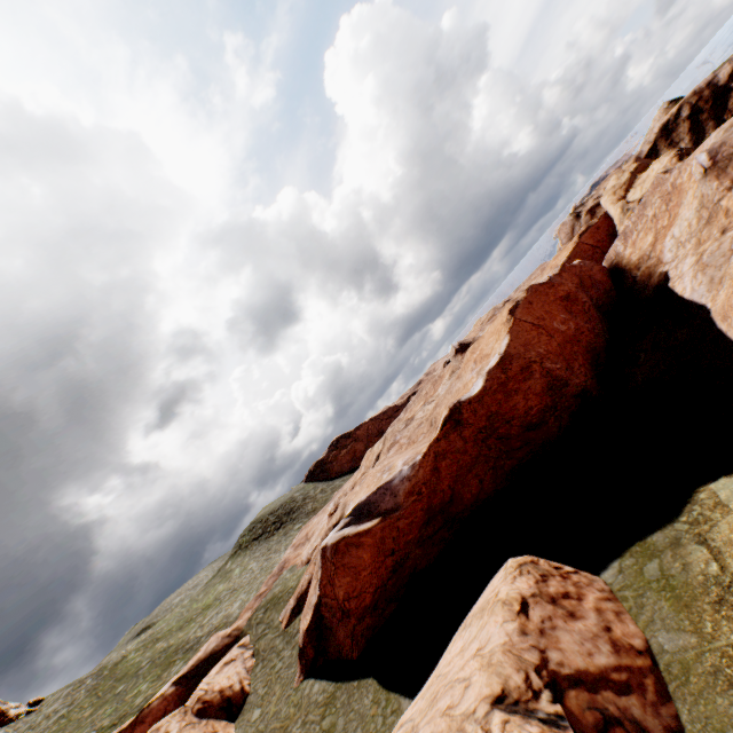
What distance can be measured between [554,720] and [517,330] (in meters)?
19.9

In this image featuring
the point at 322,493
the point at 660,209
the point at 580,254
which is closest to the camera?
the point at 660,209

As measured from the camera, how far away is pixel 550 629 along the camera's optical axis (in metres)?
11.6

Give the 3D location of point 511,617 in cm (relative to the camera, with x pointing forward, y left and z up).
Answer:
(1223, -483, -839)

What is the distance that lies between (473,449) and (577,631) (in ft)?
39.1

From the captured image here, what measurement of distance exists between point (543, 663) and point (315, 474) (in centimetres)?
6090

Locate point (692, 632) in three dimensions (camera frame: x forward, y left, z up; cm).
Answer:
(1055, -938, -767)

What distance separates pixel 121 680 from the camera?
39.1 meters

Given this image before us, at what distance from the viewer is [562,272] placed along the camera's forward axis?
33.0 m

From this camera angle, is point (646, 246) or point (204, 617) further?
point (204, 617)

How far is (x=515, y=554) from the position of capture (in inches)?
716

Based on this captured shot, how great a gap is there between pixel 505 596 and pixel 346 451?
56.1m

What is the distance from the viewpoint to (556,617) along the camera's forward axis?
475 inches

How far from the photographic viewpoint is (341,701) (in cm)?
1745

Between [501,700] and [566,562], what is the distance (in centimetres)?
800

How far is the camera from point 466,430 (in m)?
22.6

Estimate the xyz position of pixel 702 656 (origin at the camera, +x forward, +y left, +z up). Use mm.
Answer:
(9930, -9107, -7866)

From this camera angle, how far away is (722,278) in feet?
67.3

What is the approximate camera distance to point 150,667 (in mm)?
37375

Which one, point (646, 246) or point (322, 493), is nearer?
point (646, 246)

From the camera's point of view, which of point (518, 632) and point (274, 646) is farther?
point (274, 646)

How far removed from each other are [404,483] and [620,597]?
10880mm

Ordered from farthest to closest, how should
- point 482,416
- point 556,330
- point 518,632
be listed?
1. point 556,330
2. point 482,416
3. point 518,632
